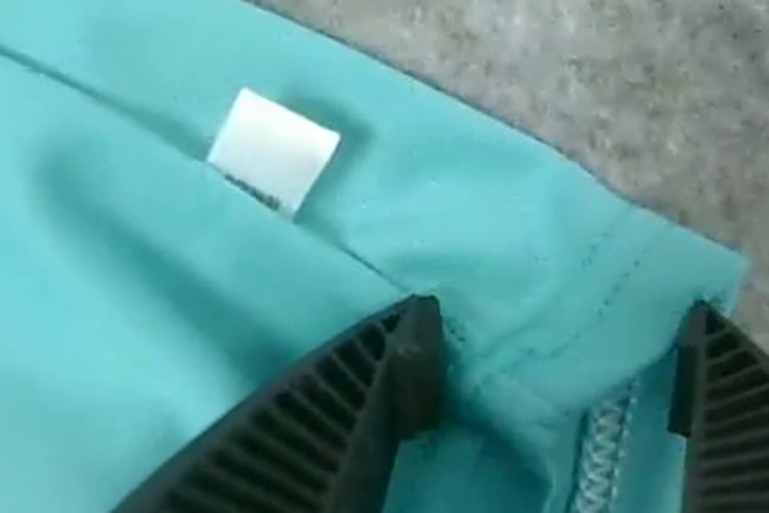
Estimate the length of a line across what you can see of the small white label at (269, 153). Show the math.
Real size ≈ 1.3 cm
Opposite edges: (250, 193), (291, 111)
Apparent size = √((291 − 250)² + (193 − 111)²) = 92 px
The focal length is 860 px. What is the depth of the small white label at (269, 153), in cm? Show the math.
Depth = focal length × real size / apparent size = 860 × 1.3 / 92 = 12.2 cm
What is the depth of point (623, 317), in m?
0.12
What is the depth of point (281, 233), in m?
0.12
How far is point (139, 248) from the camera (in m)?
0.12
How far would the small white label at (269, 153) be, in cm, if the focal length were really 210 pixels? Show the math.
Depth = focal length × real size / apparent size = 210 × 1.3 / 92 = 3.0 cm
